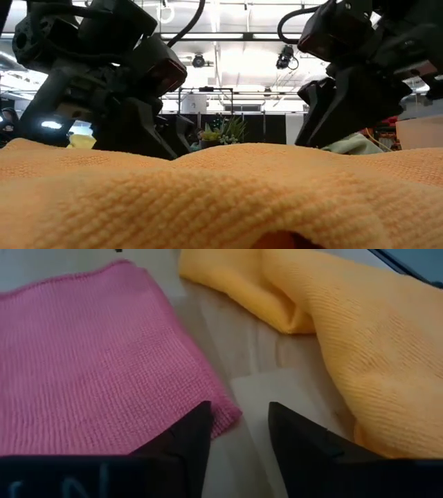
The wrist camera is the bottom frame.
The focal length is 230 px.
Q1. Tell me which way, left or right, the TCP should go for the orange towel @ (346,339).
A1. Right, as far as I can tell.

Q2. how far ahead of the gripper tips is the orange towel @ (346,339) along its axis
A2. About 6 mm, forward only.

